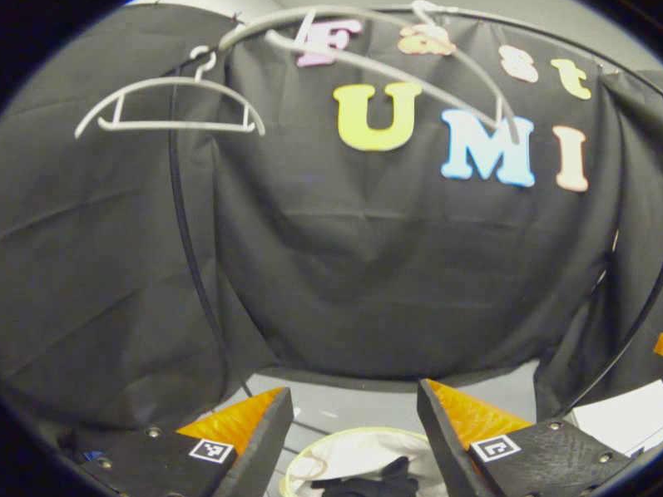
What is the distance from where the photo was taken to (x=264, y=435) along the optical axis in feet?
0.243

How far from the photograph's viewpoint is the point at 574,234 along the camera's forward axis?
425 millimetres

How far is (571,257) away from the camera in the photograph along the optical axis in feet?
1.458

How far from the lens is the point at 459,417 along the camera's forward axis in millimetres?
74

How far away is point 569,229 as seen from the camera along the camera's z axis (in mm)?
429

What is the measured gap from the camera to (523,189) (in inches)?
18.25

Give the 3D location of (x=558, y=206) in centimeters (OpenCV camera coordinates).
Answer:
(50.8, -11.8, 43.0)

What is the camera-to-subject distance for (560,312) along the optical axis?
0.497 metres

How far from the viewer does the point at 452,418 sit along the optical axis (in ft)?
0.245

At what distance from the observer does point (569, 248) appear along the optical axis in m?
0.442
